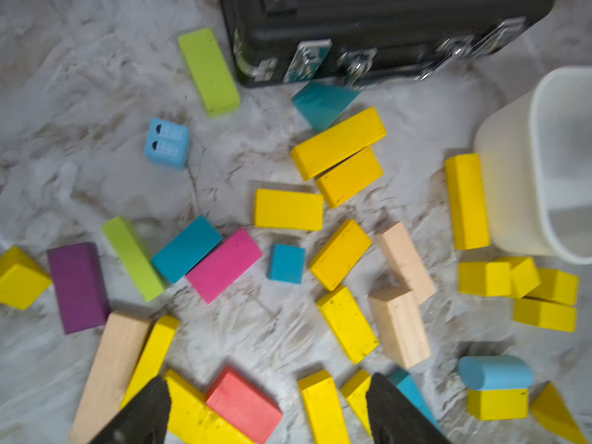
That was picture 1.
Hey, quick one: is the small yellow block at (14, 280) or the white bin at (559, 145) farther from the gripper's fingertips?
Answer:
The white bin
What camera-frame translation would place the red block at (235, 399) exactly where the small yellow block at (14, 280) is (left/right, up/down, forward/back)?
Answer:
Left: 15.2 centimetres; up: 9.4 centimetres; back: 2.8 centimetres
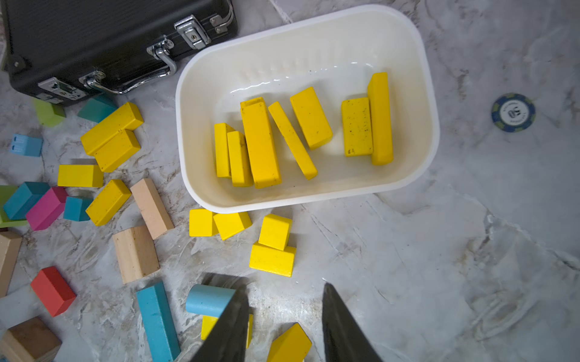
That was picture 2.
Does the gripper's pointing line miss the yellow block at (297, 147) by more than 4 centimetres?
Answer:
No
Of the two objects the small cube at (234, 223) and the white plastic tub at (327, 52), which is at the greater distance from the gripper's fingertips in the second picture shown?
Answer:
The white plastic tub
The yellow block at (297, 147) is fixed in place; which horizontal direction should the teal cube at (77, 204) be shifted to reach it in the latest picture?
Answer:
Right
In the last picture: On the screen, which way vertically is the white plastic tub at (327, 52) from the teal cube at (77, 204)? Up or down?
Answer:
Up
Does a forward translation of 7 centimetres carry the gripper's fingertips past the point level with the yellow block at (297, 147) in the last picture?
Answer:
No
